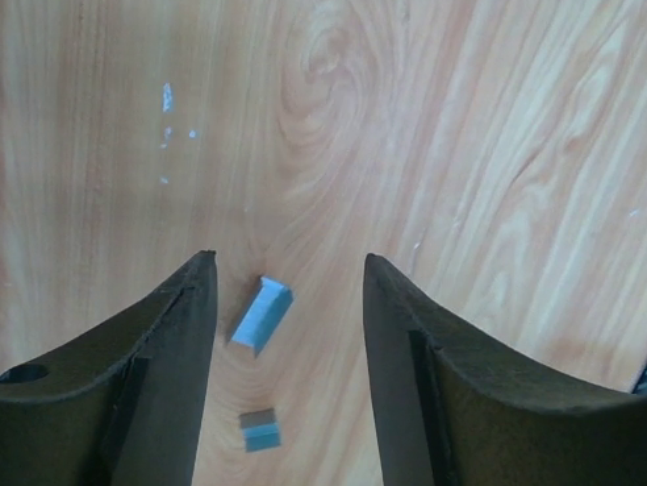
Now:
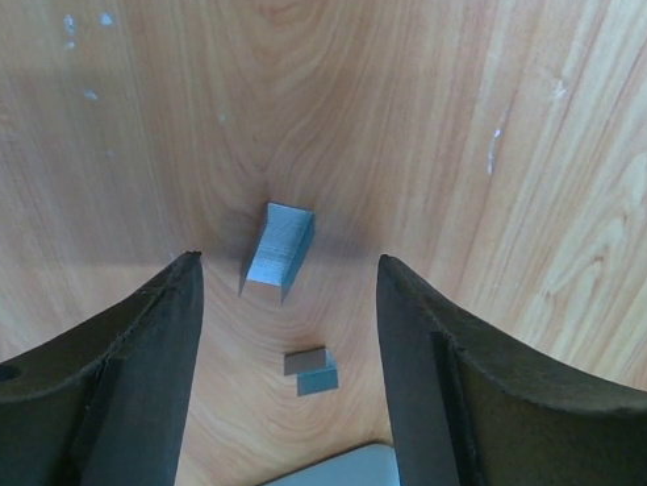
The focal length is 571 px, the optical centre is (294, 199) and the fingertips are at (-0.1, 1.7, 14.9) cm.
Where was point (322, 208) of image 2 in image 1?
[297, 286]
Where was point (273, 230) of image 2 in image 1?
[260, 299]
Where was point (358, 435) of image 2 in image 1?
out of view
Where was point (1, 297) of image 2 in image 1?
[25, 334]
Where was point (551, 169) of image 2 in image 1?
[448, 275]
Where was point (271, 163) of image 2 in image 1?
[270, 247]
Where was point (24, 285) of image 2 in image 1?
[49, 324]
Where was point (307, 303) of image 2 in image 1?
[268, 366]
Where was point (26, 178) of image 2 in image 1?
[93, 233]
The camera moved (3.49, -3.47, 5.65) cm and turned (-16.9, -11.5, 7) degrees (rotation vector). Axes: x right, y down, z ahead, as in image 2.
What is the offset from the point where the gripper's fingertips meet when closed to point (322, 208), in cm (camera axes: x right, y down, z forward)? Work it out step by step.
In image 1: (297, 286)
Lens distortion: small
Without the rotation = (297, 286) rotated by (16.9, 11.5, -7) degrees = (414, 108)
Parallax in y = 108 - 208 = -100 px
Pixels from centre = 108 - 199 = -91 px
Depth = (focal length × move down - pixels from centre × move ahead) / parallax = (571 × (-3.47) - (-91) × 5.65) / (-100) = (-1981.37 - (-514.15)) / (-100) = -1467.22 / (-100) = 14.7 cm
Right of the camera = (x - centre x) × depth / focal length = (322 - 294) × 14.7 / 571 = 0.7 cm
Down from the camera = (y - centre y) × depth / focal length = (208 - 199) × 14.7 / 571 = 0.2 cm
From the fingertips = (right, down, depth) - fingertips = (0.7, 0.2, 14.7) - (-0.1, 1.7, 14.9) = (0.8, -1.5, -0.2) cm
Would the fingertips close on that exact spot? maybe
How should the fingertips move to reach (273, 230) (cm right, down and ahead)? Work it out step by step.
In image 1: (260, 299)
Lens distortion: small
Without the rotation = (260, 299) rotated by (16.9, 11.5, -7) degrees = (378, 126)
Parallax in x = 378 - 273 = 105 px
Pixels from centre = 378 - 294 = 84 px
Depth = (focal length × move right - pixels from centre × move ahead) / parallax = (571 × 3.49 - 84 × 5.65) / 105 = (1992.79 - 474.6) / 105 = 1518.19 / 105 = 14.5 cm
Right of the camera = (x - centre x) × depth / focal length = (273 - 294) × 14.5 / 571 = -0.5 cm
Down from the camera = (y - centre y) × depth / focal length = (230 - 199) × 14.5 / 571 = 0.8 cm
From the fingertips = (right, down, depth) - fingertips = (-0.5, 0.8, 14.5) - (-0.1, 1.7, 14.9) = (-0.4, -0.9, -0.4) cm
Would the fingertips close on that exact spot? yes
